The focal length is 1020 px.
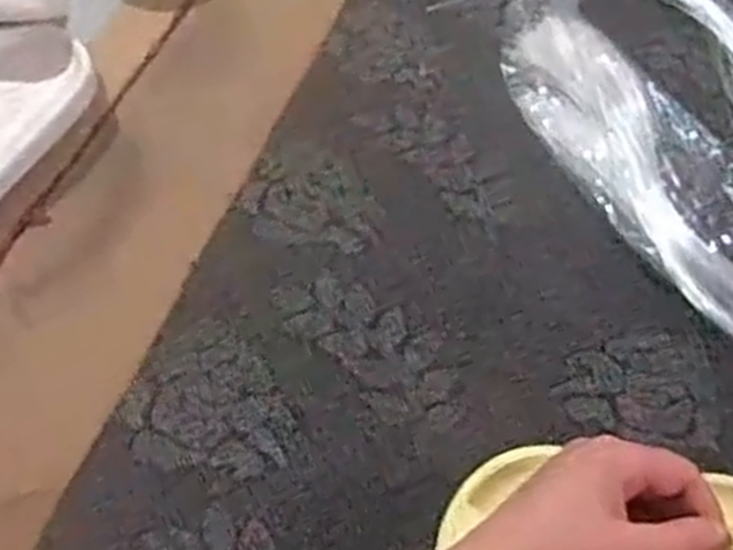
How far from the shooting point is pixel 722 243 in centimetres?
69.8

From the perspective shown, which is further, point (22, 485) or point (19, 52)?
point (19, 52)

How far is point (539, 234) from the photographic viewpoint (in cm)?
70.3

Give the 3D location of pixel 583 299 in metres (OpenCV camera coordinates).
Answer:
(0.145, 0.016, 0.676)

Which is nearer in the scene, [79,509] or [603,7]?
[79,509]

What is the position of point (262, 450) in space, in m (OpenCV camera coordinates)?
(-0.058, 0.099, 0.598)

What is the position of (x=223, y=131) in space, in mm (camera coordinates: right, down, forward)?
(-104, -106, 746)

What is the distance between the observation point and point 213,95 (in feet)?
2.514

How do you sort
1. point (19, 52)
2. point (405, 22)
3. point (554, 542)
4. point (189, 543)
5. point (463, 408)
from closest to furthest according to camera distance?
1. point (554, 542)
2. point (189, 543)
3. point (463, 408)
4. point (19, 52)
5. point (405, 22)

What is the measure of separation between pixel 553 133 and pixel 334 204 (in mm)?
176

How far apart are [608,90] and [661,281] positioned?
162mm

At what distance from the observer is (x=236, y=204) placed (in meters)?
0.700

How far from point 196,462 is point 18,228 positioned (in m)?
0.213

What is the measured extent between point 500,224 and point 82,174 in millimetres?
293

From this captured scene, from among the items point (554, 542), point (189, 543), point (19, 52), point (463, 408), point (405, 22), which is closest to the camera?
point (554, 542)

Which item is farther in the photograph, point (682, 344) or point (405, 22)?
point (405, 22)

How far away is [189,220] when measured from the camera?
0.710 metres

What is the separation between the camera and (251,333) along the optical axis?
641mm

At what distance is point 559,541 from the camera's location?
1.637 feet

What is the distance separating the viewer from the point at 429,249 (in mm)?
693

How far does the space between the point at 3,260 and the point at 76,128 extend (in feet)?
0.383

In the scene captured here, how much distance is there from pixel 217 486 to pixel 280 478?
3.5 centimetres

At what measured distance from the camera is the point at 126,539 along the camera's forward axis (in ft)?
1.839
